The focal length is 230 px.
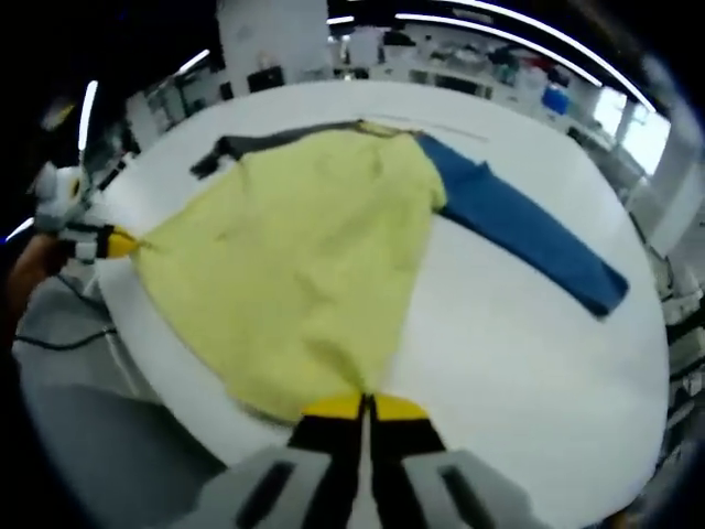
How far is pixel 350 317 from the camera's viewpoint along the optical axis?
132mm

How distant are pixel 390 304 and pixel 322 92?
2.959 ft

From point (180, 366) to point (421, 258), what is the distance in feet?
0.75

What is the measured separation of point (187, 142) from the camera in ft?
1.69

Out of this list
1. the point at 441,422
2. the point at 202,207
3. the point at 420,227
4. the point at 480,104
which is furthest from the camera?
the point at 480,104

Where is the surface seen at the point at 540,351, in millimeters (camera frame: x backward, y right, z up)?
(-140, 143, -52)

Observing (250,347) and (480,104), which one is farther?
(480,104)

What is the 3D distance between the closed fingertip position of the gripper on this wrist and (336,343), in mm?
36

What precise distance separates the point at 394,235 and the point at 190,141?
33.29 inches

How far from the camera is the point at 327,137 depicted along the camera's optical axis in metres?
0.32

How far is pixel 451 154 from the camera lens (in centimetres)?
28.9

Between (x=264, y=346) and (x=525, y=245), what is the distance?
0.25 m

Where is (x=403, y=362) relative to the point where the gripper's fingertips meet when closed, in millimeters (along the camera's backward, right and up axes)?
(-19, 17, 5)

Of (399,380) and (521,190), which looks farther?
(521,190)

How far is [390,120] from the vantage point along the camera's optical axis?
0.39 meters

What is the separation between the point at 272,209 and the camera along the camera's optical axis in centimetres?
20.3

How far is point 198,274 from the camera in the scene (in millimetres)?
171

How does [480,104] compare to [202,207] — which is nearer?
[202,207]

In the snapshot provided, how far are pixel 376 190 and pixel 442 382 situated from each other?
17.1cm

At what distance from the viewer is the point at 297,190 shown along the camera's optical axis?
0.721 ft

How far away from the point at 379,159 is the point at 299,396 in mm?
263

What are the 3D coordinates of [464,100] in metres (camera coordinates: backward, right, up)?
(-0.551, 0.357, 0.645)

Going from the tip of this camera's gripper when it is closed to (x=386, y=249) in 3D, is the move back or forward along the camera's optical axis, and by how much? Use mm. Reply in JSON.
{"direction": "forward", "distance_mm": 38}

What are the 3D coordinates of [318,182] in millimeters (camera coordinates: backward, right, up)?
(-224, -45, 110)

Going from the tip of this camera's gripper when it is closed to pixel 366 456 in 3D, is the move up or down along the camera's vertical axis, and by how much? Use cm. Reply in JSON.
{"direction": "down", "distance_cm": 4.6}

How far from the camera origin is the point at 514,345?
0.14 meters

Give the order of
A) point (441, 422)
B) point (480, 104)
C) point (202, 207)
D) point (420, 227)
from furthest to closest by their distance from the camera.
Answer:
point (480, 104)
point (202, 207)
point (420, 227)
point (441, 422)
